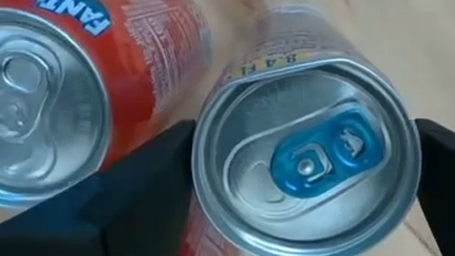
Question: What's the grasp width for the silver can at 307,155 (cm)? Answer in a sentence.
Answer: To fit around the silver can at 307,155, the fingers should spread 5.3 centimetres.

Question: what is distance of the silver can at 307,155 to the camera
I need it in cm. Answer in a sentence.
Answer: The camera sees the silver can at 307,155 at a depth of 9.4 centimetres.

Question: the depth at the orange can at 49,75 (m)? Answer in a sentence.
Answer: Seen from the camera, the orange can at 49,75 lies at a depth of 0.104 metres.

